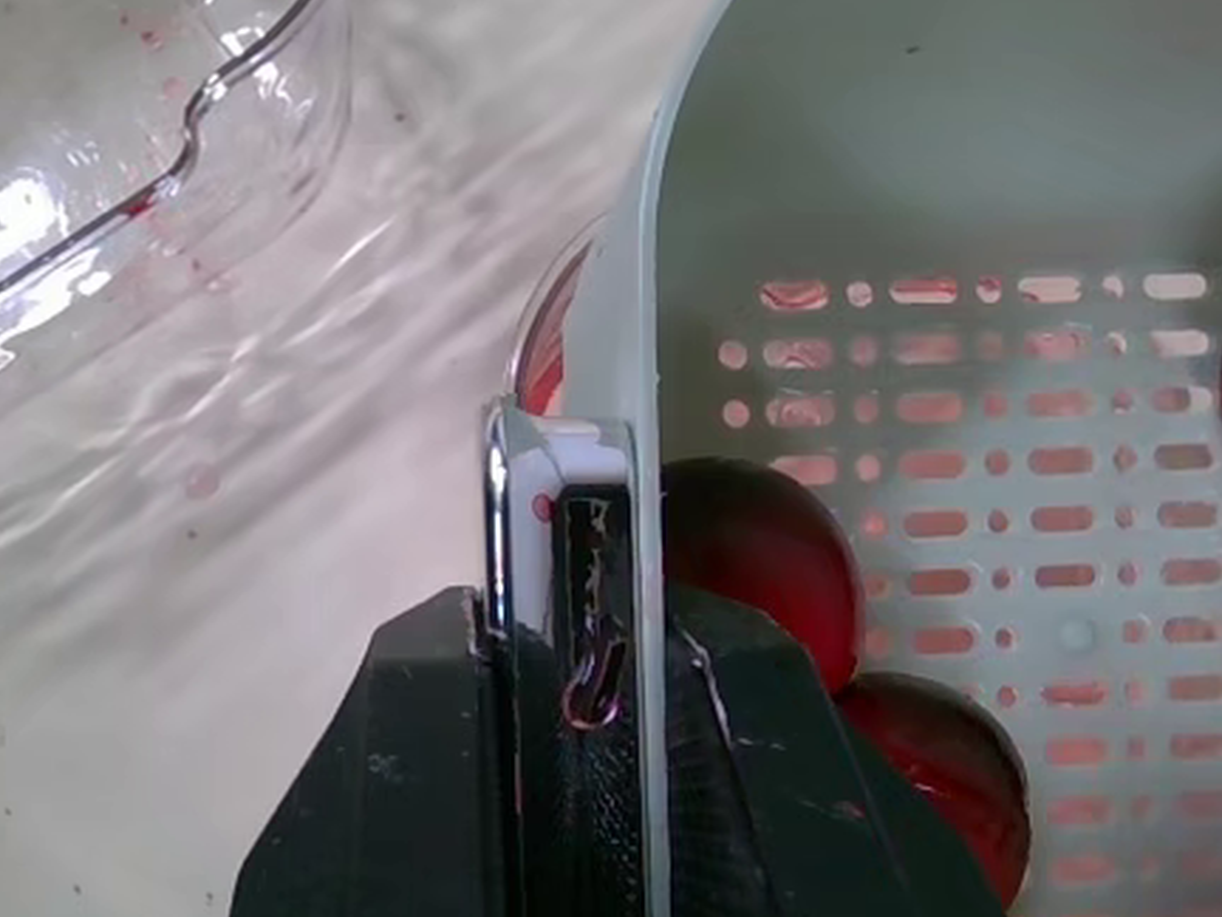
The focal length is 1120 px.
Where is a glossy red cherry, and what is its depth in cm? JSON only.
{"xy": [957, 757], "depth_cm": 12.6}
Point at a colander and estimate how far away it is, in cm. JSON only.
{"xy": [1002, 120], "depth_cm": 12.2}
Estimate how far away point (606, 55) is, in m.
0.237
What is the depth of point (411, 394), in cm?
22.2
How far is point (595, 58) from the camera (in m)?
0.236
